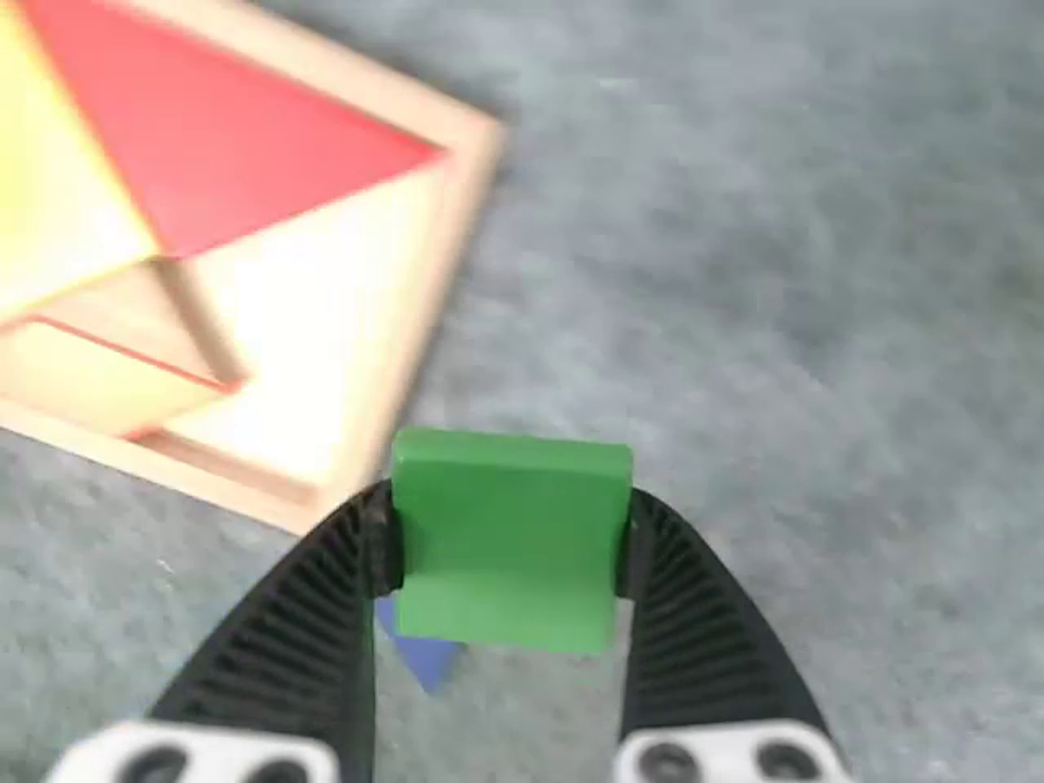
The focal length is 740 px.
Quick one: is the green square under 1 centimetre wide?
No.
